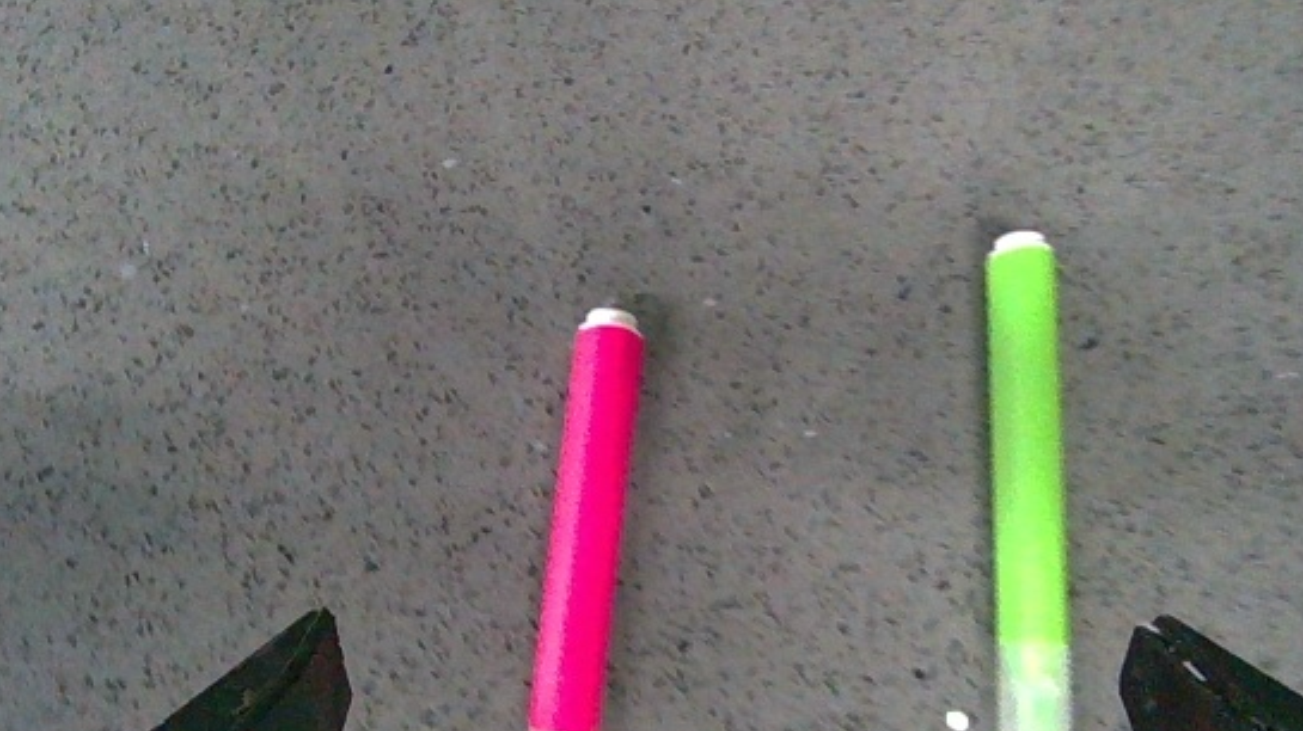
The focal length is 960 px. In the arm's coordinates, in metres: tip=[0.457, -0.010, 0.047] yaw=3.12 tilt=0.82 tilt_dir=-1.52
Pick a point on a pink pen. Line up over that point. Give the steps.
Pink pen: pixel (608, 345)
Going straight down, the gripper lands at: (706, 680)
Gap right in the picture ≈ -0.023 m
Gap up in the picture ≈ 0.074 m
Picture right, in the arm's axes = (cos(yaw), sin(yaw)) = (cos(3.12), sin(3.12)) = (-1.000, 0.022)
Picture up, in the arm's axes = (-sin(yaw), cos(yaw)) = (-0.022, -1.000)
Move = gap right · picture right + gap up · picture up = -0.023 · (-1.000, 0.022) + 0.074 · (-0.022, -1.000) = (0.021, -0.075) m
Goal = tip + move = (0.457, -0.010) + (0.021, -0.075) = (0.478, -0.085) m
Distance to move = √(0.021² + (-0.075)²) = 0.078 m
Lined up to begin with (within 0.02 m)? 0.078 ≥ 0.02, so no
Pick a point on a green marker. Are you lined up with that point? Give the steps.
Green marker: pixel (1017, 273)
Going straight down, the gripper lands at: (706, 680)
Gap right in the picture ≈ 0.072 m
Gap up in the picture ≈ 0.092 m
Picture right, in the arm's axes = (cos(yaw), sin(yaw)) = (cos(3.12), sin(3.12)) = (-1.000, 0.022)
Picture up, in the arm's axes = (-sin(yaw), cos(yaw)) = (-0.022, -1.000)
Move = gap right · picture right + gap up · picture up = 0.072 · (-1.000, 0.022) + 0.092 · (-0.022, -1.000) = (-0.074, -0.090) m
Goal = tip + move = (0.457, -0.010) + (-0.074, -0.090) = (0.383, -0.100) m
Distance to move = √((-0.074)² + (-0.090)²) = 0.117 m
Lined up (within 0.02 m)? 0.117 ≥ 0.02, so no
